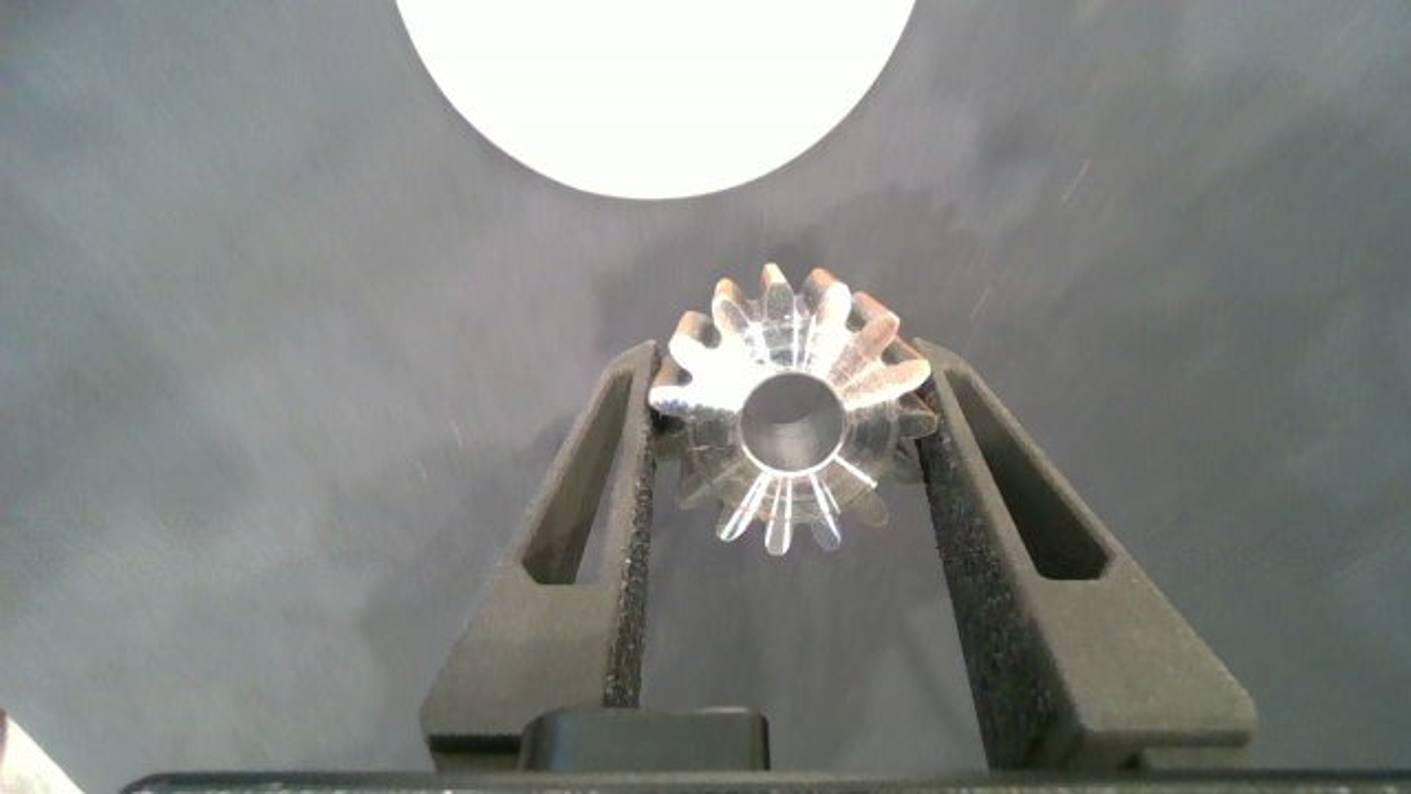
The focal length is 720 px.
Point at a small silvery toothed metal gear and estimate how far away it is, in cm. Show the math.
Location: (790, 376)
Endpoints: (719, 501), (876, 302)
Apparent size = √((876 - 719)² + (501 - 302)²) = 253 px
Physical size ≈ 3.7 cm
Depth = focal length · physical size / apparent size = 720 · 3.7 / 253 = 10.5 cm
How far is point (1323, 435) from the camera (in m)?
0.191
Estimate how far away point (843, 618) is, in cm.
20.7
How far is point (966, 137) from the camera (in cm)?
18.3
